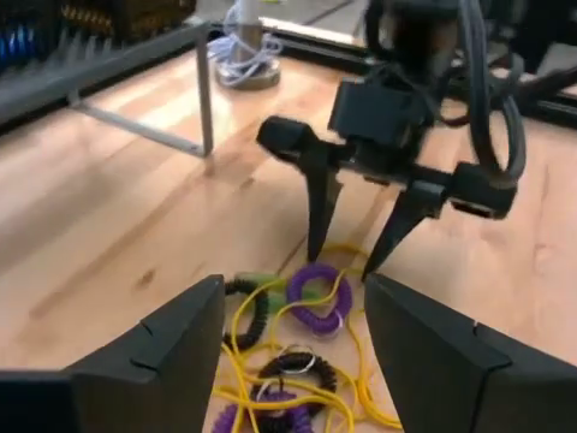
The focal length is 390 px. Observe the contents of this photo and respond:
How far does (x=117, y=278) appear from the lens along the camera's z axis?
28.2cm

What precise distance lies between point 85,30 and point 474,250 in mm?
350

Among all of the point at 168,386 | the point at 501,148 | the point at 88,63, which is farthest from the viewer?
the point at 501,148

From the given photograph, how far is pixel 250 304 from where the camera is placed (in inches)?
10.79

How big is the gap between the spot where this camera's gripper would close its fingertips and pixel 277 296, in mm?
171

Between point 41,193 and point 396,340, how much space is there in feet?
1.19

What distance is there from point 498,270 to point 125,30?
13.32 inches

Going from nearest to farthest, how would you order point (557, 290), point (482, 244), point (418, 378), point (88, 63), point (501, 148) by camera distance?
point (418, 378), point (88, 63), point (557, 290), point (482, 244), point (501, 148)

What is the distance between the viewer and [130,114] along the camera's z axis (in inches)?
18.38

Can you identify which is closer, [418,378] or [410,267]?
[418,378]

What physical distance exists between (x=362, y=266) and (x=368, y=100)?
0.442 ft

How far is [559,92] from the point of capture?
0.53 meters

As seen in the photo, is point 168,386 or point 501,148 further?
point 501,148

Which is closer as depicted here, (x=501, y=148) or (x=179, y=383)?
(x=179, y=383)

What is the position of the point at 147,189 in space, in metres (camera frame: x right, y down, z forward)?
(-0.135, -0.026, 0.364)

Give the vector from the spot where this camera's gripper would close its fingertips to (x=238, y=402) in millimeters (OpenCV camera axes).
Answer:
(-30, 83, 102)

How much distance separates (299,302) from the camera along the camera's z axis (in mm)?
264

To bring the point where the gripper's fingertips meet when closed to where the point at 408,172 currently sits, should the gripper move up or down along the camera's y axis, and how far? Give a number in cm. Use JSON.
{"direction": "up", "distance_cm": 5.1}

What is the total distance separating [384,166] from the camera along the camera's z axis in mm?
285

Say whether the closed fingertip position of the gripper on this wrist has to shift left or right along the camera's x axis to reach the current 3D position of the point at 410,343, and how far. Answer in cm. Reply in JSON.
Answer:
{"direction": "right", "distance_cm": 2.3}

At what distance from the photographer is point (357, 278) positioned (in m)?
0.31

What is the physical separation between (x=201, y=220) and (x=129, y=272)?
0.254 ft

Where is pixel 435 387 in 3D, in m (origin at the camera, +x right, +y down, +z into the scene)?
(0.028, 0.032, 0.075)

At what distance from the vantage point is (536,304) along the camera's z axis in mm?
303

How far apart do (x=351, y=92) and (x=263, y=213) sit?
147 millimetres

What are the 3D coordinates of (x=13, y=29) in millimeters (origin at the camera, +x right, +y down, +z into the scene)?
(-162, -111, 218)

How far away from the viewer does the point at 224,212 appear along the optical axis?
349mm
